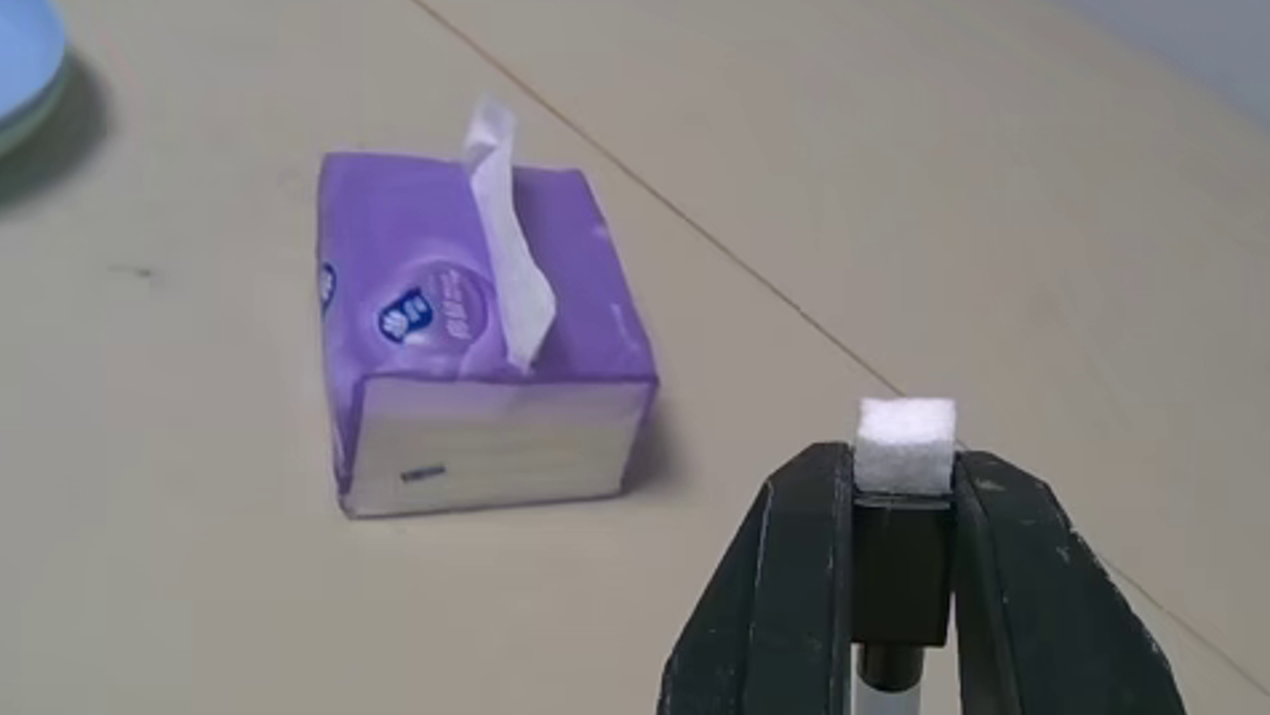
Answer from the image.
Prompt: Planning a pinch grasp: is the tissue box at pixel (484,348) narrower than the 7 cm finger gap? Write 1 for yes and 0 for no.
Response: 0

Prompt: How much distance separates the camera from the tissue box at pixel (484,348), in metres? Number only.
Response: 0.321

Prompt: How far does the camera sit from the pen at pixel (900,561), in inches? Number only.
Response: 4.7

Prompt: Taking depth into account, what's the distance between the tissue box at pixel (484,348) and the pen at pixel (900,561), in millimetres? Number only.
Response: 230

